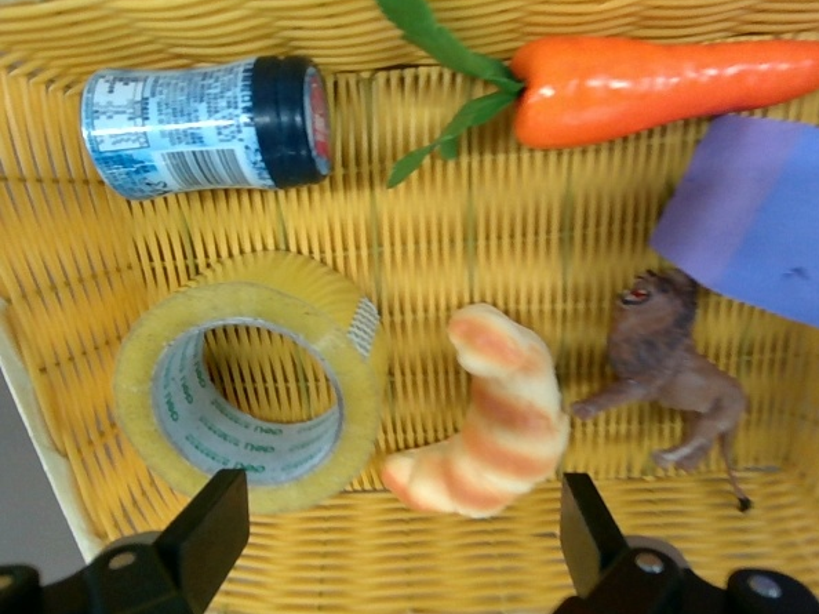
Getting the croissant to the toy lion means moving it which way on screen, right or left?
Answer: right
Which lateral direction should the end effector move to get clear of the purple block at (x=774, y=220)?
Answer: left
what vertical direction in the picture gets the gripper closer to the toy lion, down or up?
Answer: up
Which vertical direction in the frame moves the gripper away from the purple block at (x=774, y=220)?
Answer: down
